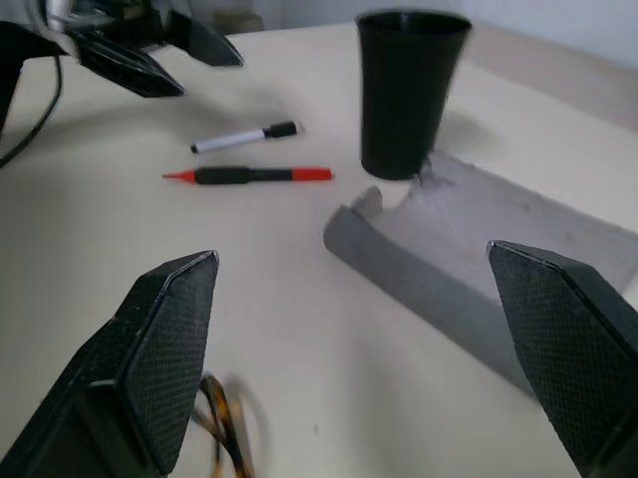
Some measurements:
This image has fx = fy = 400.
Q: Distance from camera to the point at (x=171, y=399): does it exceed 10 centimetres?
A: no
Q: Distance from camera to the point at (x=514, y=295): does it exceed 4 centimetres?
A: yes
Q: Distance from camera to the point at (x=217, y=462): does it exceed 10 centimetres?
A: yes
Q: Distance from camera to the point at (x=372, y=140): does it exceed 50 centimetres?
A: no
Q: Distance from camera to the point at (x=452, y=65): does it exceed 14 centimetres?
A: yes
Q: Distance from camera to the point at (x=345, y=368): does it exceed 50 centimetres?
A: no
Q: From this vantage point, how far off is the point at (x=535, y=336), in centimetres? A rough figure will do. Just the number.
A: 8
